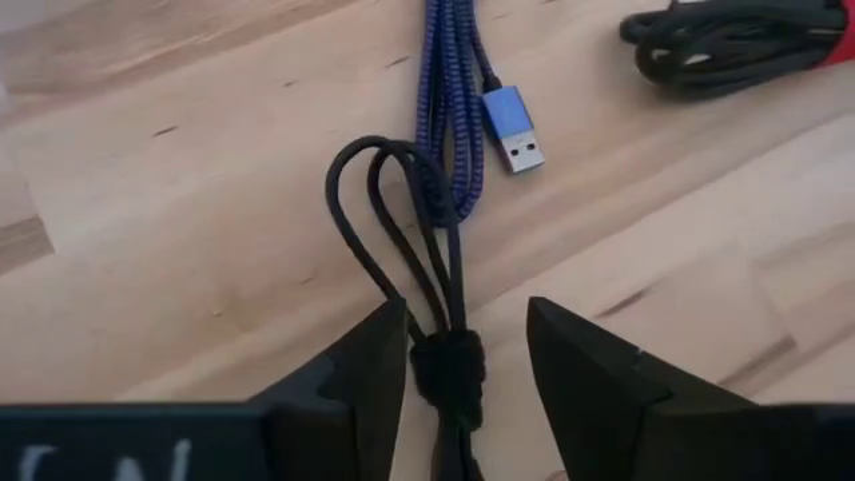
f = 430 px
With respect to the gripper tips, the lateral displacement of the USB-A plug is 19 mm right.
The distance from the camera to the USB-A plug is 155 mm.
